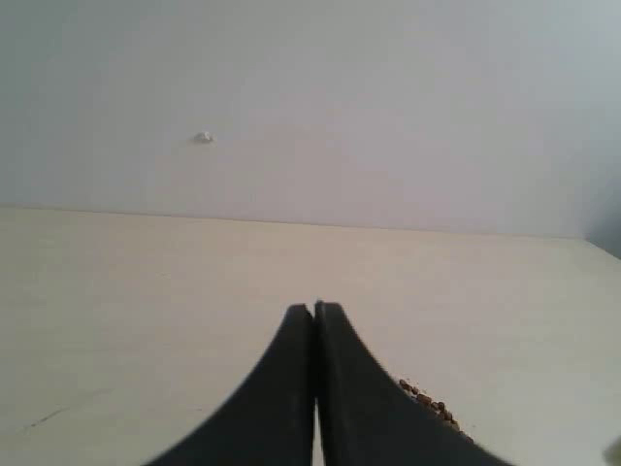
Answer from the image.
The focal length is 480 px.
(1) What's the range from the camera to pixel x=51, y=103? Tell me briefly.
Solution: Pixel x=51, y=103 appears at a camera distance of 59.9 cm.
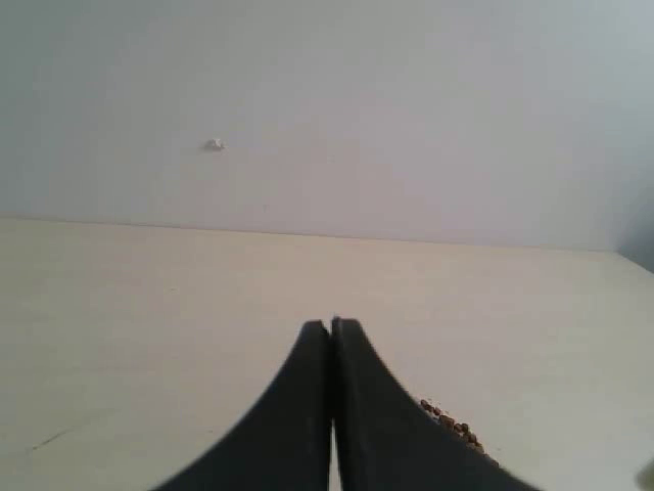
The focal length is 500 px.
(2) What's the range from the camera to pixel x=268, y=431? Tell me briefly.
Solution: Pixel x=268, y=431 appears at a camera distance of 7.3 cm.
